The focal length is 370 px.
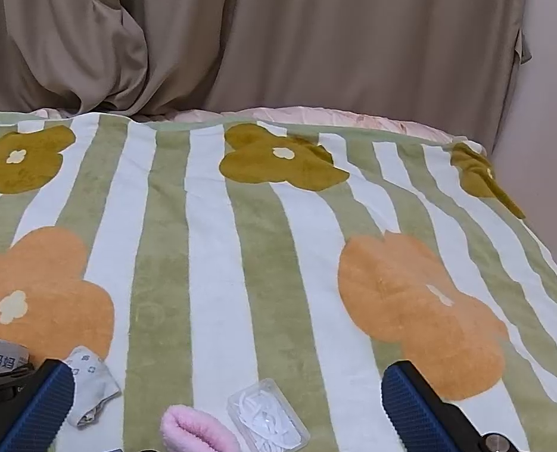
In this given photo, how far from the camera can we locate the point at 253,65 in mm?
941

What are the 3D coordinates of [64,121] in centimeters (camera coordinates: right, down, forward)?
(-49.2, -26.0, 72.7)

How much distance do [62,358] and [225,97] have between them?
32.74 inches

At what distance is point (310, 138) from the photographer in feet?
2.677

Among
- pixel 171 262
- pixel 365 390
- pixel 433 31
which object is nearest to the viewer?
pixel 365 390

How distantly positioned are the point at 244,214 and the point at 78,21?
669 mm

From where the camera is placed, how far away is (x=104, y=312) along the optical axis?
14.85 inches

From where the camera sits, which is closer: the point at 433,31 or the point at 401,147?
the point at 401,147

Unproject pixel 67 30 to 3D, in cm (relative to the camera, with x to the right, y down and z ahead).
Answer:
(-49.3, -50.2, 69.7)

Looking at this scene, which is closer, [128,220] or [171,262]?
[171,262]

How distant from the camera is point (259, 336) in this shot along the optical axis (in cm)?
39.3

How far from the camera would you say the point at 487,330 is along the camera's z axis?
0.412 m

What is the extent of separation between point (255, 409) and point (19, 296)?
0.318m

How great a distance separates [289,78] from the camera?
3.235 ft

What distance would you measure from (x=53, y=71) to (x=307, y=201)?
0.733m

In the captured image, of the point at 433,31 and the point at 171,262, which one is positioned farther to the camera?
the point at 433,31

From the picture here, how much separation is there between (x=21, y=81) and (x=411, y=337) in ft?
3.771

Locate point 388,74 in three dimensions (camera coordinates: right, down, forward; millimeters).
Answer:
(330, -441, 969)

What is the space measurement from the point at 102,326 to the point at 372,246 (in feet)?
1.150

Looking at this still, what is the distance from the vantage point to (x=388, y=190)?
2.090 feet

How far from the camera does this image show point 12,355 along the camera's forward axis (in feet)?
0.914

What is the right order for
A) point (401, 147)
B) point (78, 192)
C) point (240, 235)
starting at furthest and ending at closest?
1. point (401, 147)
2. point (78, 192)
3. point (240, 235)

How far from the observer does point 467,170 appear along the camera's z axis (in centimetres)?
80.8
